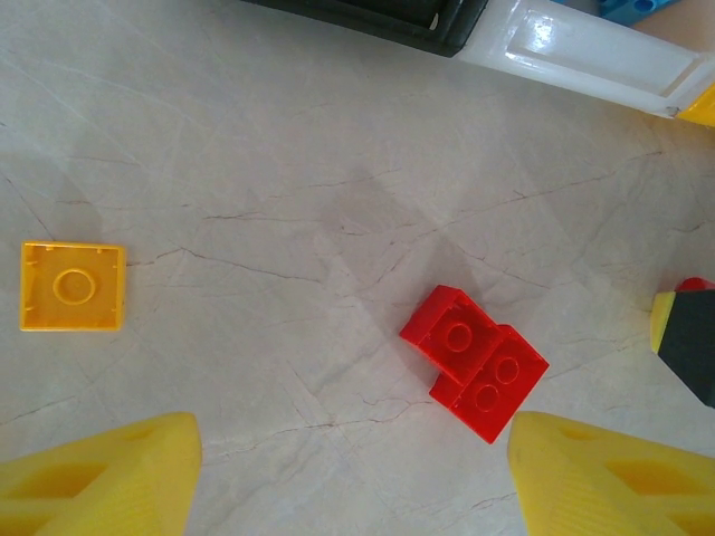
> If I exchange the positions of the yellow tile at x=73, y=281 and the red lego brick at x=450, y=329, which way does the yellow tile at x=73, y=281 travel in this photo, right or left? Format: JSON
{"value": "right"}
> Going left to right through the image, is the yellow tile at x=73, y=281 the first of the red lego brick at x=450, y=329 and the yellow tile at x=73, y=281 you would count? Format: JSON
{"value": "yes"}
